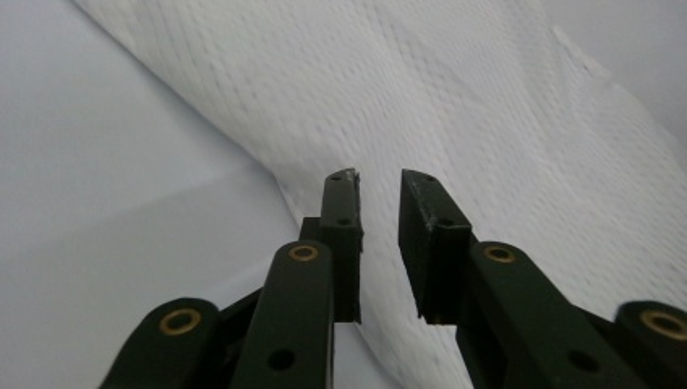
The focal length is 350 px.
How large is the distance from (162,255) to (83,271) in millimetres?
24

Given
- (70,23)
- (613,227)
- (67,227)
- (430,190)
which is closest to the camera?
(430,190)

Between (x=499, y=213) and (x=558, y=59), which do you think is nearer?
(x=499, y=213)

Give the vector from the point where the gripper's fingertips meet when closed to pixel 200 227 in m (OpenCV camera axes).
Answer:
(-0.064, 0.011, 0.022)

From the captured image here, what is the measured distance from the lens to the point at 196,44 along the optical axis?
155 mm

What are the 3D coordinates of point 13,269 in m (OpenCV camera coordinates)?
(-0.102, 0.023, 0.108)

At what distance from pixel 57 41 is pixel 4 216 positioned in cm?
7.7

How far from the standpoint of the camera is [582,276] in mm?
184

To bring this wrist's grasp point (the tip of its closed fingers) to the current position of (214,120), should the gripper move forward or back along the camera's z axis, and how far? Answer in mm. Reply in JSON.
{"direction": "forward", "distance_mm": 35}

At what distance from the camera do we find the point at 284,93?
0.160 m

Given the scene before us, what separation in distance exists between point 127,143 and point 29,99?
37 mm

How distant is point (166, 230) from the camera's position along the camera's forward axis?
0.129 meters

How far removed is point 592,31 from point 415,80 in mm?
210

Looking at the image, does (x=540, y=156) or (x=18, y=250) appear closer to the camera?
(x=18, y=250)

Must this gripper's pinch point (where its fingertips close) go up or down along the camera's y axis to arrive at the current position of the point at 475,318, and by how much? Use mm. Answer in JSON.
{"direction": "down", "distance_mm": 23}

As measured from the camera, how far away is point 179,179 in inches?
5.45

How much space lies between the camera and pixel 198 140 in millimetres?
146

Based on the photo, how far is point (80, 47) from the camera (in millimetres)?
146

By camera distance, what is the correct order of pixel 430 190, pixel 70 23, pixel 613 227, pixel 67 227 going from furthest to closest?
1. pixel 613 227
2. pixel 70 23
3. pixel 67 227
4. pixel 430 190

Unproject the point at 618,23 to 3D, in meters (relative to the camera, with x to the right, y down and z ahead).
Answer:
(0.249, -0.156, 0.317)

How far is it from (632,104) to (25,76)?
14.55 inches

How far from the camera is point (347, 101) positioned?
16.8 centimetres

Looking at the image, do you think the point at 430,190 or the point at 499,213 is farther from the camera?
the point at 499,213

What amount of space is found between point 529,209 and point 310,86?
0.435 feet

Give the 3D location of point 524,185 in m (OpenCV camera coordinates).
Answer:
(0.101, -0.005, 0.195)

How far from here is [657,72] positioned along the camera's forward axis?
304 millimetres

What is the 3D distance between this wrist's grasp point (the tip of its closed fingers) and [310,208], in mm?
38
